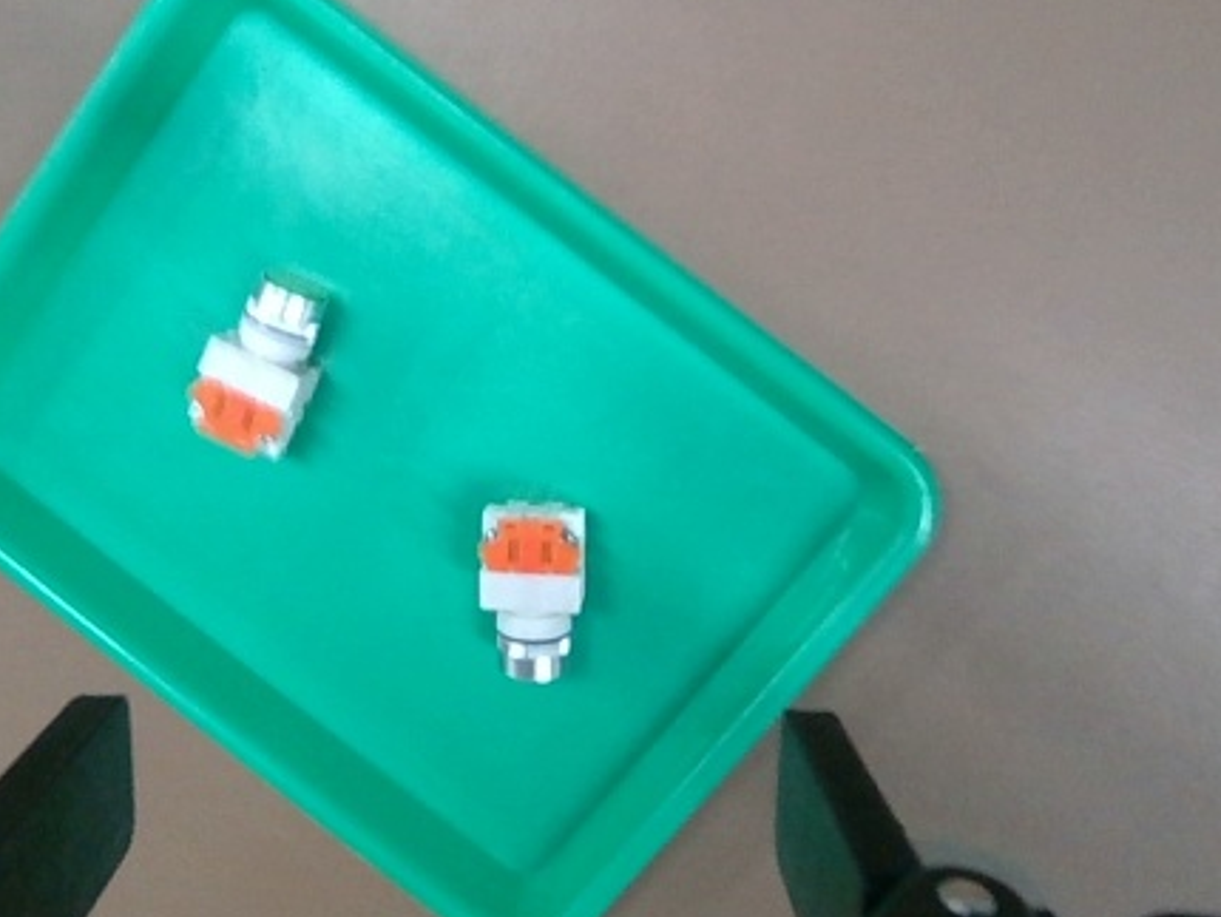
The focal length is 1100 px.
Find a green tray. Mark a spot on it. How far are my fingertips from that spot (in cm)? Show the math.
Where the fingertips would meet: pixel (456, 771), depth ≈ 16.4 cm
Green tray: pixel (716, 401), depth ≈ 41.0 cm
Ahead = object depth − fingertip depth = 41.0 − 16.4 = 24.6 cm
Right of the fingertips ≈ 8.1 cm
Down from the fingertips ≈ -4.5 cm
Distance = √(ahead² + right² + down²) = √(24.6² + 8.1² + (-4.5)²) = 26.3 cm
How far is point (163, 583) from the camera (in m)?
0.443
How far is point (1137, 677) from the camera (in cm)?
40.8
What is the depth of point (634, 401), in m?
0.413
